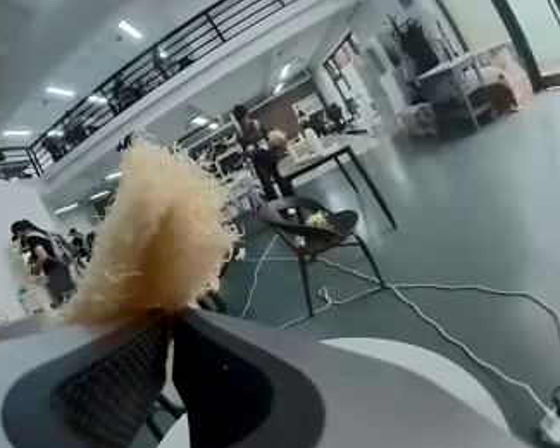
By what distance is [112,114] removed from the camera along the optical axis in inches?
141.56

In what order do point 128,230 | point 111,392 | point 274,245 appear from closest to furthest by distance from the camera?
point 111,392 < point 128,230 < point 274,245

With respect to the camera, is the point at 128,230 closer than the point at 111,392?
No

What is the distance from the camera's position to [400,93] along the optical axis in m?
4.007

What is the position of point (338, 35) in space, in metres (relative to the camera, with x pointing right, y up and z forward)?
(1.408, 3.549, 4.596)

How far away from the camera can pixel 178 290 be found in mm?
103

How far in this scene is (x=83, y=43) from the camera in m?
2.583

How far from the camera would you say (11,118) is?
8.140ft

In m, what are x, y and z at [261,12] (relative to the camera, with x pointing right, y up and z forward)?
(-0.042, 3.410, 3.579)

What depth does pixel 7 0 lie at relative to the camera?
1258 mm

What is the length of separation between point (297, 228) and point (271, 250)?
1.417 metres

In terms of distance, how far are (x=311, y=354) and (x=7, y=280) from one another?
3.408 m

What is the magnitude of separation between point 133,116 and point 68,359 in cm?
461.3

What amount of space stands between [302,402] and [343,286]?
1.900 meters

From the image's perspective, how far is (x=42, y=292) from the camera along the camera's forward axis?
80.74 inches

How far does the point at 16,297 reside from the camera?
1.868 metres

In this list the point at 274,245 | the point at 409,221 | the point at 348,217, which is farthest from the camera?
the point at 274,245

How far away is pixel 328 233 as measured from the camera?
4.889 ft

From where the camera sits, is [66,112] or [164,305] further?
[66,112]

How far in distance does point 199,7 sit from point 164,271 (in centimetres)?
491.9

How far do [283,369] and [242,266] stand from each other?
2811 millimetres

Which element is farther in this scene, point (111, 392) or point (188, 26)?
point (188, 26)

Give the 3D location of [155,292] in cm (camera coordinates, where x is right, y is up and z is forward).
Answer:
(-4.8, -2.9, 9.8)
